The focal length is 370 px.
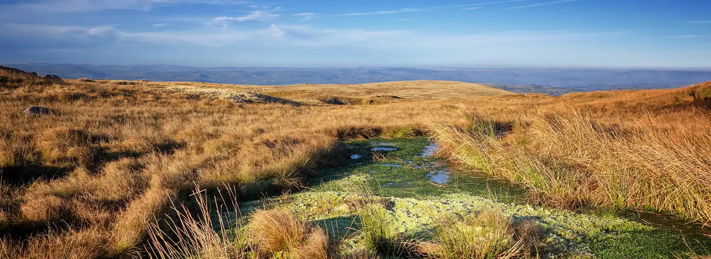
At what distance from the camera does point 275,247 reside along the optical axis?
11.1ft

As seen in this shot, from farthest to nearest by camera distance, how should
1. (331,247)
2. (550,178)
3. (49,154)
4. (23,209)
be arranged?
(49,154) → (550,178) → (23,209) → (331,247)

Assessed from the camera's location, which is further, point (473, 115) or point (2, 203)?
point (473, 115)

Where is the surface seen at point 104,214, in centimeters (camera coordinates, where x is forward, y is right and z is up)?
(385, -262, -89)

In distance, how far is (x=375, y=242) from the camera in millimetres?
3420

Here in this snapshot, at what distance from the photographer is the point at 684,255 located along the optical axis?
331 centimetres

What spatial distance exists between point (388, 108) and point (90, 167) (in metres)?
14.6

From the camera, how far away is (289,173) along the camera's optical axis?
584cm

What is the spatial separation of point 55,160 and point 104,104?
33.5ft

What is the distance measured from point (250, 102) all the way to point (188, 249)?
59.7 ft

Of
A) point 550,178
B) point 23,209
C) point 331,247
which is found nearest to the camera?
point 331,247

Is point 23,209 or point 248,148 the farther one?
point 248,148

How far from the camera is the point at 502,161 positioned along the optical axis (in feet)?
20.2

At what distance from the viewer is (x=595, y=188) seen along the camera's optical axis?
4891mm

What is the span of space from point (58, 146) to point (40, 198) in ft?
10.3

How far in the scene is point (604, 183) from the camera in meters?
4.65

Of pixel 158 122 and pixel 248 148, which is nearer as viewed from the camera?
pixel 248 148

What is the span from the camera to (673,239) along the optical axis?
3.69 meters

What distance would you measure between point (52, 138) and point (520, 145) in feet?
28.3

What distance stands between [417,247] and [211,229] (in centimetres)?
183

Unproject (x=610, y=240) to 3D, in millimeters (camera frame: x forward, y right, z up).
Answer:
(3652, 2527, -1101)

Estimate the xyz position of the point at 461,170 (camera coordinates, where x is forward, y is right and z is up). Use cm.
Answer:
(676, 194, -76)

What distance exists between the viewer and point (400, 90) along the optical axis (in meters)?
47.6
